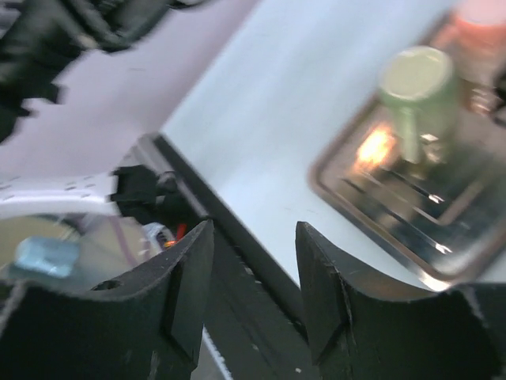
1. The gripper should line up with the mug at (419, 82); which way should it move sideways?
right
2. to avoid bumping into the tray at (436, 217), should the gripper go left or right?
left
3. Is 10 in forward too short, in the sense that the gripper's fingertips would stop short of the tray at (436, 217)?
no
4. Considering only the image's vertical axis, to reach the mug at (419, 82), which way does the tray at (436, 217) need to move?
up
